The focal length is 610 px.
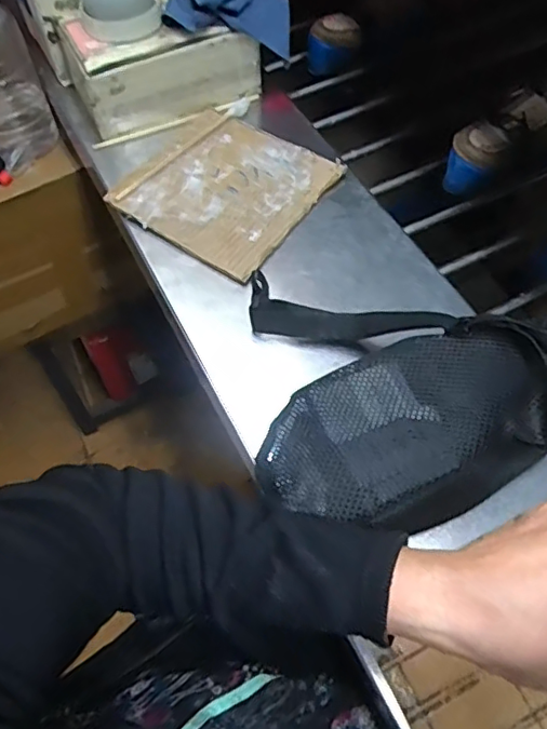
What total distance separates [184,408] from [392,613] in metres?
1.144

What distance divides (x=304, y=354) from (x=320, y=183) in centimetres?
19.6

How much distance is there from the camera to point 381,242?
59.5 cm

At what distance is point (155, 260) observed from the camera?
571 millimetres

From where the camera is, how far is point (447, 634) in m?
0.253

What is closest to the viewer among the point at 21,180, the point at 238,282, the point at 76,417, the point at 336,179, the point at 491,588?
the point at 491,588

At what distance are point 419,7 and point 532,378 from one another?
60.9 cm

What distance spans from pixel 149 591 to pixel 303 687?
18.9cm

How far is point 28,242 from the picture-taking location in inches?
32.37

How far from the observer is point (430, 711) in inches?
15.55

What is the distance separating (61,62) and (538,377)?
2.065 ft

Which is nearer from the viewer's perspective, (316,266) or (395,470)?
(395,470)

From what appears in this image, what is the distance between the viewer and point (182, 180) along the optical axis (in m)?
0.628

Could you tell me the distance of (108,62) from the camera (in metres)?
0.595

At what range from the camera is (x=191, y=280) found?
56.8 cm

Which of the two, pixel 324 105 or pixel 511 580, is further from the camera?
pixel 324 105

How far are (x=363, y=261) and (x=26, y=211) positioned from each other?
464 mm

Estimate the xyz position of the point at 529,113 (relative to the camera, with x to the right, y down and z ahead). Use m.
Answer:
(0.275, -0.270, 0.660)

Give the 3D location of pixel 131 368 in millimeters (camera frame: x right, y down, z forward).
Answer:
(-306, 9, 1305)

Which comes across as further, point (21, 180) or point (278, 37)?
point (21, 180)

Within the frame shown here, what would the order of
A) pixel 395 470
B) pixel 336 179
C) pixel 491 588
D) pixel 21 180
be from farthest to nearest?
pixel 21 180, pixel 336 179, pixel 395 470, pixel 491 588

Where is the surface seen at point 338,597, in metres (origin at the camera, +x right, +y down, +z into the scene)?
(0.029, 0.103, 0.273)

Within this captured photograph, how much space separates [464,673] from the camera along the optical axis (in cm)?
40.2
